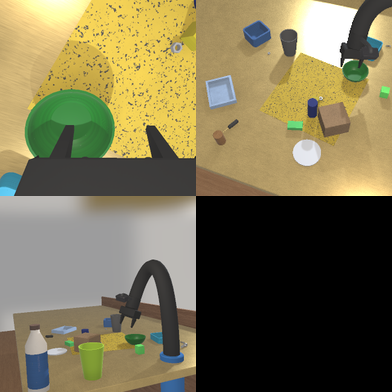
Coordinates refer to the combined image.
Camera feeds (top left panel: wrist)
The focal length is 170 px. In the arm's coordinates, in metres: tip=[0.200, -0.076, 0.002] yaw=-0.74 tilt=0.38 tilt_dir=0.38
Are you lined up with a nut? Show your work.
Nut: pixel (178, 46)
Going straight down, the gripper lands at: (97, 104)
Error right in the image ≈ 0.115 m
Error up in the image ≈ 0.073 m
Image right, in the arm's axes = (cos(yaw), sin(yaw)) = (cos(-0.74), sin(-0.74)) = (0.738, -0.674)
Image up, in the arm's axes = (-sin(yaw), cos(yaw)) = (0.674, 0.738)
Move = error right · image right + error up · image up = 0.115 · (0.738, -0.674) + 0.073 · (0.674, 0.738) = (0.134, -0.024) m
Target = tip + move = (0.200, -0.076) + (0.134, -0.024) = (0.334, -0.100) m
Length of the move = √(0.134² + (-0.024)²) = 0.136 m
Lined up (within 0.02 m)? 0.136 ≥ 0.02, so no
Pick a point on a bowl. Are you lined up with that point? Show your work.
Bowl: pixel (70, 112)
Going straight down, the gripper lands at: (97, 104)
Error right in the image ≈ -0.033 m
Error up in the image ≈ -0.015 m
Image right, in the arm's axes = (cos(yaw), sin(yaw)) = (cos(-0.74), sin(-0.74)) = (0.738, -0.674)
Image up, in the arm's axes = (-sin(yaw), cos(yaw)) = (0.674, 0.738)
Move = error right · image right + error up · image up = -0.033 · (0.738, -0.674) + (-0.015) · (0.674, 0.738) = (-0.034, 0.011) m
Target = tip + move = (0.200, -0.076) + (-0.034, 0.011) = (0.166, -0.065) m
Length of the move = √((-0.034)² + 0.011²) = 0.036 m
Lined up (within 0.02 m)? 0.036 ≥ 0.02, so no
